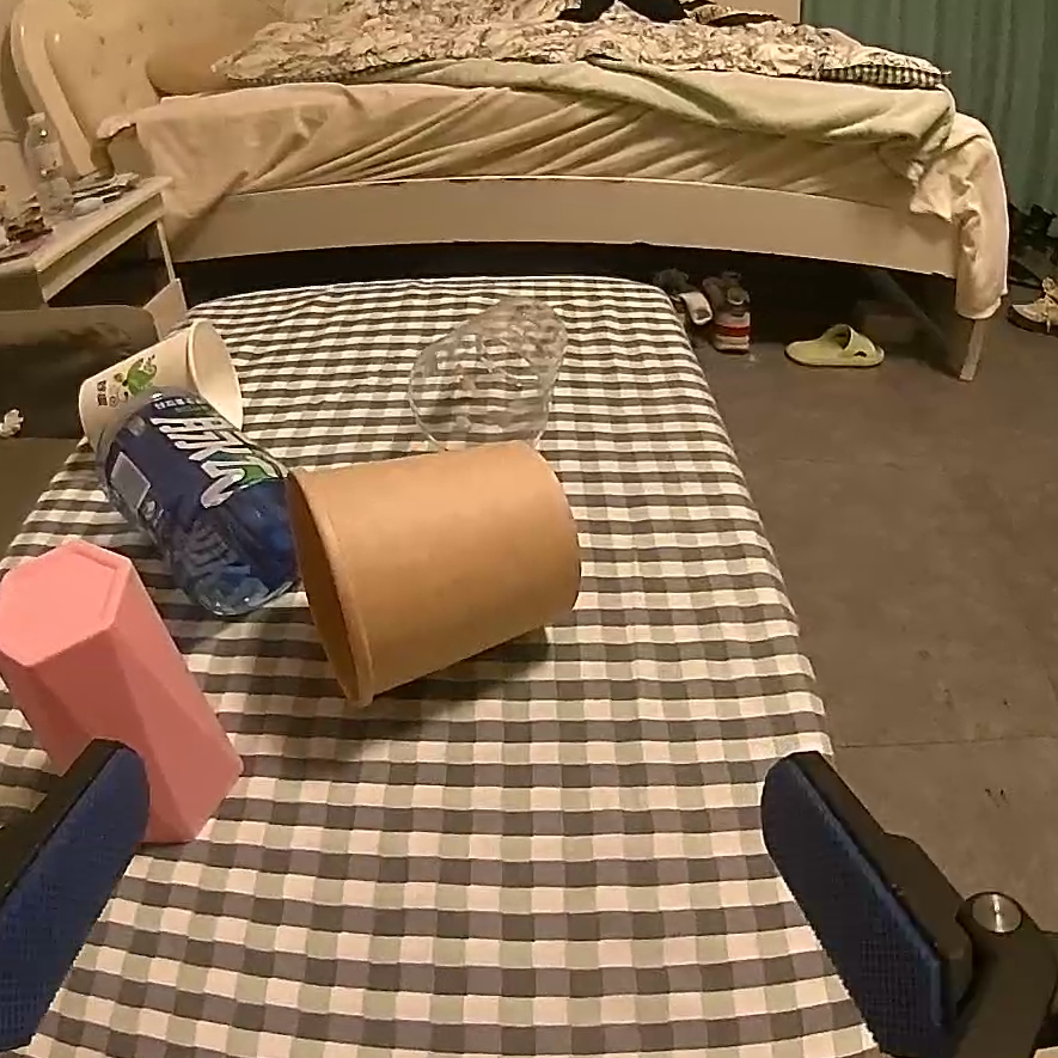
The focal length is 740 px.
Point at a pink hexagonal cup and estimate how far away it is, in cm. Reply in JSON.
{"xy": [77, 638], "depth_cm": 18.3}
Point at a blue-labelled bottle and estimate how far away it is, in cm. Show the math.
Position in the image: (183, 476)
Endpoints: (156, 543), (266, 454)
Size in pixels = √((266 - 156)² + (543 - 454)²) = 141 px
Real size ≈ 5.8 cm
Depth = focal length × real size / size in pixels = 740 × 5.8 / 141 = 30.4 cm
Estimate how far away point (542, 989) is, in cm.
19.0
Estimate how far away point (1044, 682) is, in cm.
82.3
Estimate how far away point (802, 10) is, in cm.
206.3
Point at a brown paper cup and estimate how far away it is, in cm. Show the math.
Position in the image: (435, 557)
Endpoints: (411, 457), (468, 657)
Size in pixels = √((468 - 411)² + (657 - 457)²) = 208 px
Real size ≈ 7.2 cm
Depth = focal length × real size / size in pixels = 740 × 7.2 / 208 = 25.6 cm
